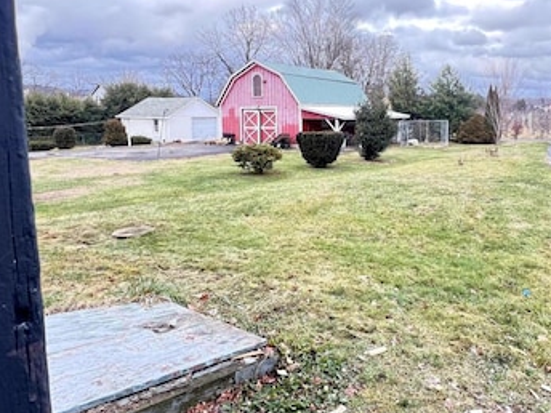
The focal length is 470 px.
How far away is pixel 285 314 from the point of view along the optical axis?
328 centimetres

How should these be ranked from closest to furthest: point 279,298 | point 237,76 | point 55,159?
point 279,298 → point 55,159 → point 237,76

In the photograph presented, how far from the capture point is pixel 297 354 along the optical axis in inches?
110

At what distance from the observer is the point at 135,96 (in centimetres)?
3542

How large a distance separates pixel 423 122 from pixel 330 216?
2141cm

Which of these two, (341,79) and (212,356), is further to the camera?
(341,79)

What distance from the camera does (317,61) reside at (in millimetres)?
36229

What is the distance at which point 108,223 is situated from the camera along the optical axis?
628 centimetres

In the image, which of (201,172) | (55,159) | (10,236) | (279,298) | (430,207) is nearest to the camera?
(10,236)

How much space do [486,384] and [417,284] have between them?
4.72 ft

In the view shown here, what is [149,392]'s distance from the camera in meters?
2.26

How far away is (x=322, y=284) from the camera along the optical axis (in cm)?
384

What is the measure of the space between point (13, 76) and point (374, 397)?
221 cm

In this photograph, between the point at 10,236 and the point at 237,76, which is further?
the point at 237,76

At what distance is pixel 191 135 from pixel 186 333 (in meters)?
29.9

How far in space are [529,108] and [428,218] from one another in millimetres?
39586

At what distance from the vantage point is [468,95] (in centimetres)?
2787

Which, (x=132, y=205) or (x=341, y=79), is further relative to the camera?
(x=341, y=79)

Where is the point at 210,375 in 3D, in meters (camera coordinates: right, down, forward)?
(-0.29, 0.81, 2.46)

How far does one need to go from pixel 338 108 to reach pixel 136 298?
920 inches

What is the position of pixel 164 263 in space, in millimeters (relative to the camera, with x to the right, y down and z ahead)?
(-948, 481, 4499)

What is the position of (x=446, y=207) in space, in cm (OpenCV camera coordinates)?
(256, 1, 670)

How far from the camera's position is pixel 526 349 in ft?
9.25
